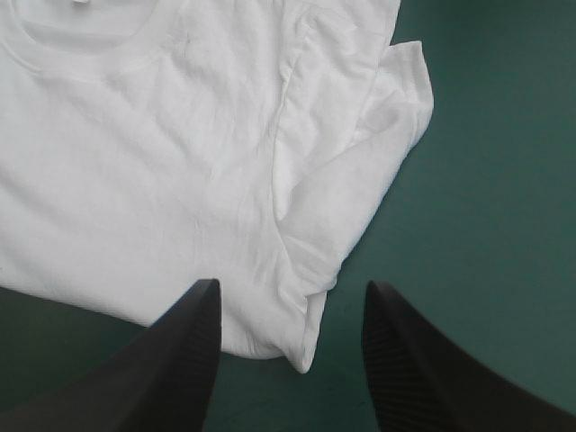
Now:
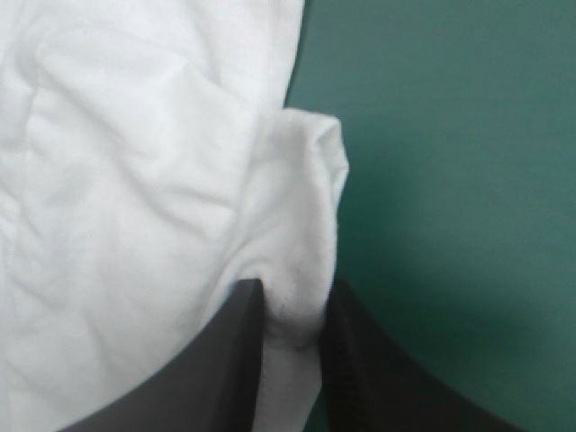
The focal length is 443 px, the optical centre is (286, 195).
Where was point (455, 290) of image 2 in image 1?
[456, 113]
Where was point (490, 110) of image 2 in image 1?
[466, 54]
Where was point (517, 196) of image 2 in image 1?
[477, 81]
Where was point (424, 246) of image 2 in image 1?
[444, 98]
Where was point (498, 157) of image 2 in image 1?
[470, 69]
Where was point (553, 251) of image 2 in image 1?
[492, 100]
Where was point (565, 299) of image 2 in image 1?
[498, 116]
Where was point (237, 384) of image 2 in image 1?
on the gripper
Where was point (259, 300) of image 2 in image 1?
on the gripper
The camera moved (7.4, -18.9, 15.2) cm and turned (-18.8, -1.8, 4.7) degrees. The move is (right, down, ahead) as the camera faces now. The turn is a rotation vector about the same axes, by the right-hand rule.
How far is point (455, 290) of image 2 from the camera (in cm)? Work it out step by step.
Match in image 1: (456, 113)
Lens distortion: small
With the camera's turn undone = (456, 113) rotated by (18.8, 1.8, -4.7) degrees = (482, -73)
Disparity in y = -73 - 290 = -363 px
Pixels from centre = -73 - 195 = -268 px
Depth = (focal length * move down - pixels from centre * move ahead) / disparity = (443 * (-18.9) - (-268) * 15.2) / (-363) = (-8372.7 - (-4073.6)) / (-363) = -4299.1 / (-363) = 11.8 cm
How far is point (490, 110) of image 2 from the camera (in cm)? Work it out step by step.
Match in image 1: (466, 54)
Lens distortion: small
With the camera's turn undone = (466, 54) rotated by (18.8, 1.8, -4.7) degrees = (498, -156)
Disparity in y = -156 - 110 = -266 px
Pixels from centre = -156 - 195 = -351 px
Depth = (focal length * move down - pixels from centre * move ahead) / disparity = (443 * (-18.9) - (-351) * 15.2) / (-266) = (-8372.7 - (-5335.2)) / (-266) = -3037.5 / (-266) = 11.4 cm
